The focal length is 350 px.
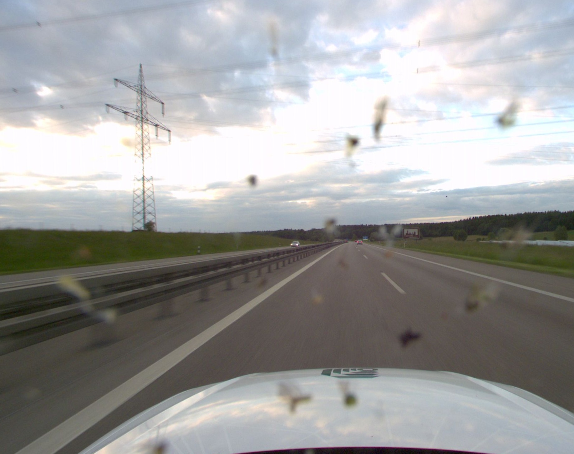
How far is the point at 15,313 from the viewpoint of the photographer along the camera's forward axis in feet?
24.6

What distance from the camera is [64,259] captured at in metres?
30.5

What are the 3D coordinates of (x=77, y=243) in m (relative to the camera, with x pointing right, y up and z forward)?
(-19.36, -1.60, 36.68)

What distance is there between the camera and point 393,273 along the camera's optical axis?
14.6m

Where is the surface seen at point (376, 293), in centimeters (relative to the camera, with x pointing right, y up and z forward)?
(252, -183, 927)

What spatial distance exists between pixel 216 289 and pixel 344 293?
15.6ft

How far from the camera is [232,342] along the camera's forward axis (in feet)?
17.8

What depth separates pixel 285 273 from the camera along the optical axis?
16.2 m

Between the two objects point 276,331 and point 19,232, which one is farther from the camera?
point 19,232

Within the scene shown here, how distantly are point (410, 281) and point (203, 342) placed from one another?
835 cm

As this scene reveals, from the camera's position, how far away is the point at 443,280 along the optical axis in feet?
38.2

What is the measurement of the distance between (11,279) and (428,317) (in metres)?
20.7

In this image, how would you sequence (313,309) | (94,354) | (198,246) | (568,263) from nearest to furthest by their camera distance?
1. (94,354)
2. (313,309)
3. (568,263)
4. (198,246)

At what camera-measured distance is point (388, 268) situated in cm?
1716

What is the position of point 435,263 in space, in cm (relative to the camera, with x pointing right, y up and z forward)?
(914, -220, 1997)

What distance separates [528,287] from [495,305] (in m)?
3.75

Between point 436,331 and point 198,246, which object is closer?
point 436,331

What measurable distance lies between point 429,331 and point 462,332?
51 centimetres

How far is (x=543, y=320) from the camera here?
553 cm

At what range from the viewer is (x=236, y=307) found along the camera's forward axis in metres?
8.22

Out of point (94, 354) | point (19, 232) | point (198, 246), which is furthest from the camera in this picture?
point (198, 246)

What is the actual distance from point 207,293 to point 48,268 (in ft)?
70.1

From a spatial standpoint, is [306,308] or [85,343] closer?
[85,343]
